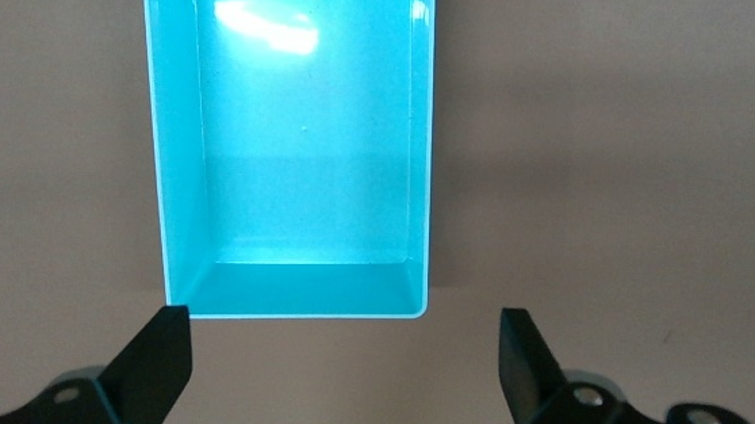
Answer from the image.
Q: Where along the depth axis is the blue container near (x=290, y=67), counting from the camera in m? No need to be exact.
A: 0.54 m
Q: Test item: indicate whether the blue container is located left or right of the gripper.
A: left
